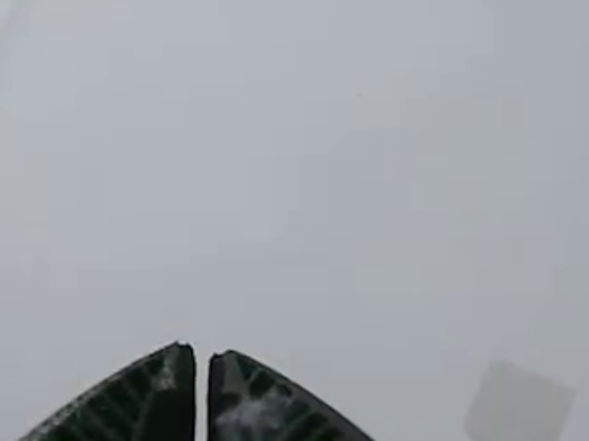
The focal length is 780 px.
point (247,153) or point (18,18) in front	point (247,153)
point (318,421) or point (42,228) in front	point (318,421)
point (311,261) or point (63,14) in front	point (311,261)
